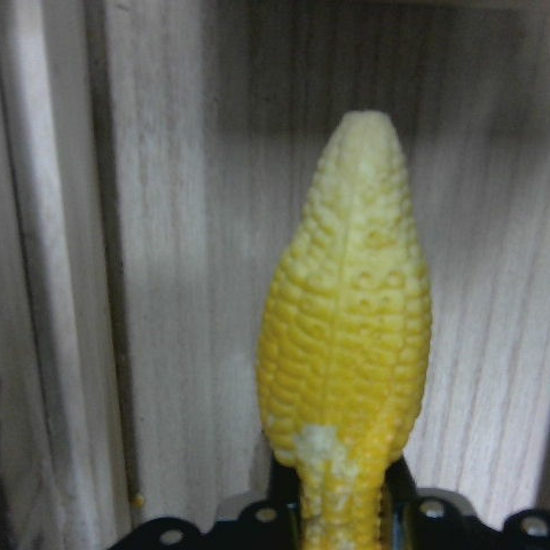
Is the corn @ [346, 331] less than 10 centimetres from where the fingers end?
Yes
